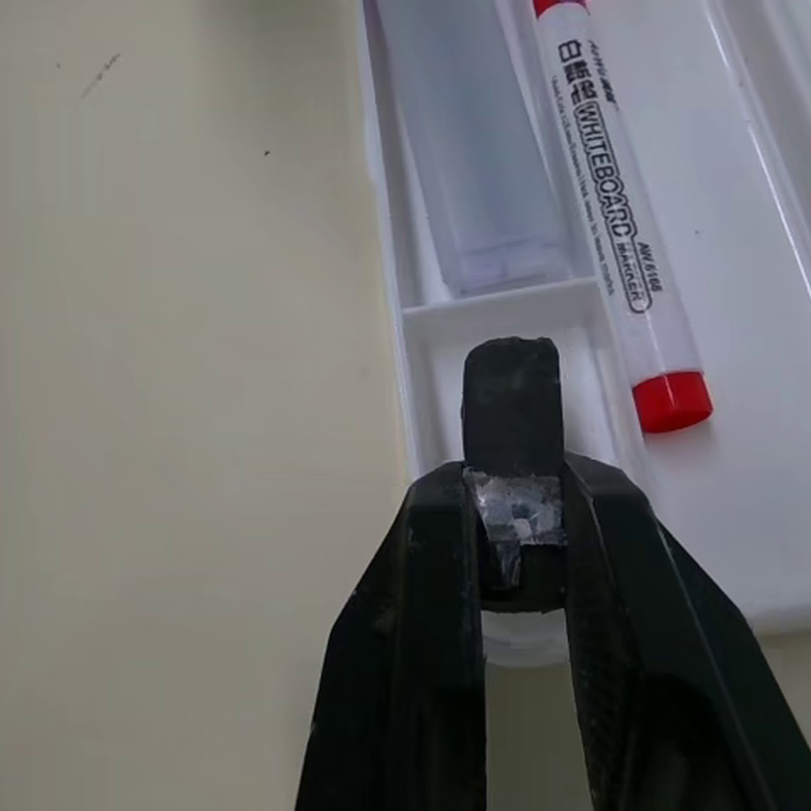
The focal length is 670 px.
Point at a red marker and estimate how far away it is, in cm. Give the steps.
Position in the image: (671, 397)
Edges: (585, 221), (648, 202)
Apparent size = √((648 - 585)² + (221 - 202)²) = 66 px
Actual size ≈ 1.2 cm
Depth = focal length × actual size / apparent size = 670 × 1.2 / 66 = 12.2 cm
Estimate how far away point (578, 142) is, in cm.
13.7
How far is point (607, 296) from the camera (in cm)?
12.7
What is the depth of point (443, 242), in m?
0.135
